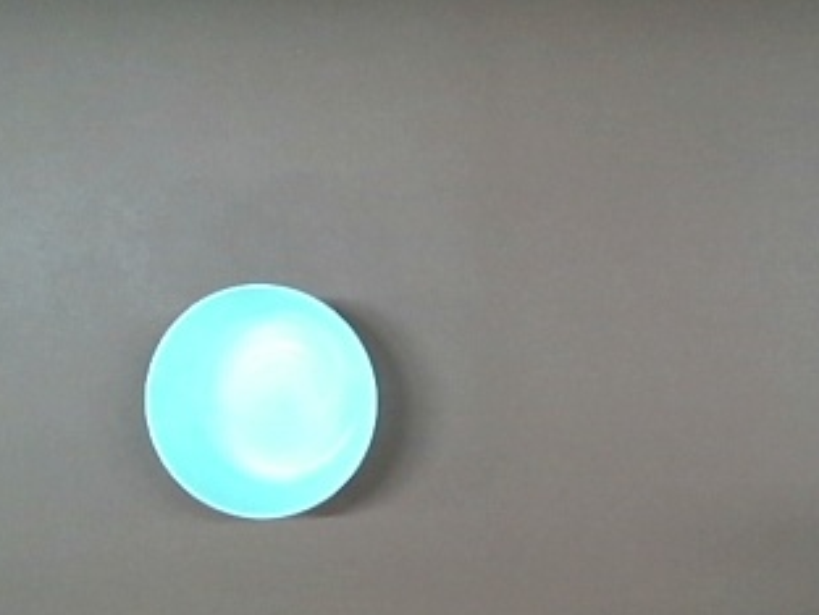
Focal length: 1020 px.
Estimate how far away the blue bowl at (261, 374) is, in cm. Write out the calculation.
Real size ≈ 12.3 cm
Edges: (261, 285), (261, 519)
Size in the image = 519 − 285 = 234 px
Depth = focal length × real size / size in the image = 1020 × 12.3 / 234 = 53.6 cm
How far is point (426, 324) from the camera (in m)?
0.559
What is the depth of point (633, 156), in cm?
55.2
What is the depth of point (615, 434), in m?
0.555
